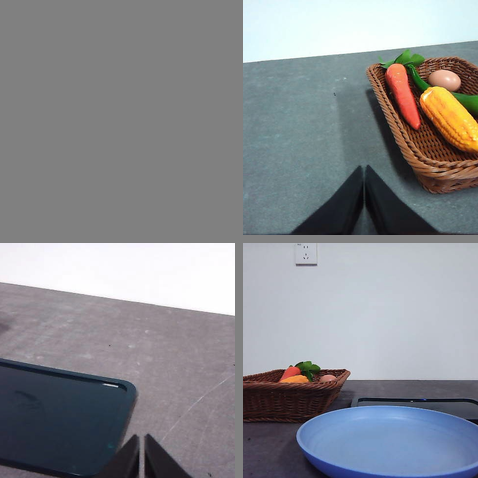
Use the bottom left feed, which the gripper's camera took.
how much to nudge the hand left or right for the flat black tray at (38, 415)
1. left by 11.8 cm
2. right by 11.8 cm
1
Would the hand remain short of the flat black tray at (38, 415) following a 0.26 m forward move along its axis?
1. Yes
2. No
2
